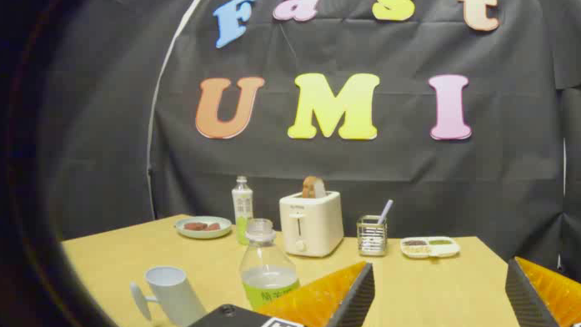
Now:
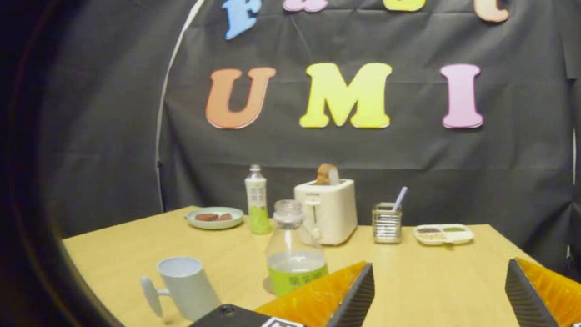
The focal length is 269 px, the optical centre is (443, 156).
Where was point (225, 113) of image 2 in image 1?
[214, 122]
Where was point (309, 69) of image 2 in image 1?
[297, 79]
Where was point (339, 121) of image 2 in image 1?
[327, 132]
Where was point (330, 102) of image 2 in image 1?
[318, 112]
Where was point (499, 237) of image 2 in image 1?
[486, 250]
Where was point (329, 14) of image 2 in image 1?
[318, 23]
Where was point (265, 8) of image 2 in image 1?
[255, 17]
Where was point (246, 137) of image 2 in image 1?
[234, 147]
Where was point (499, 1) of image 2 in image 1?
[489, 9]
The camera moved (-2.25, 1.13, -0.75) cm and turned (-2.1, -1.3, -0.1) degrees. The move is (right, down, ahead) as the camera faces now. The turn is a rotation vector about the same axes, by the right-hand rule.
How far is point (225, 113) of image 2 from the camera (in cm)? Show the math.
Match in image 1: (214, 122)
Lens distortion: too large to triangulate
Depth ≈ 80.0 cm
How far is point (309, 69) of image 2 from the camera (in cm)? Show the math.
Match in image 1: (297, 79)
Lens distortion: too large to triangulate
Depth ≈ 89.6 cm
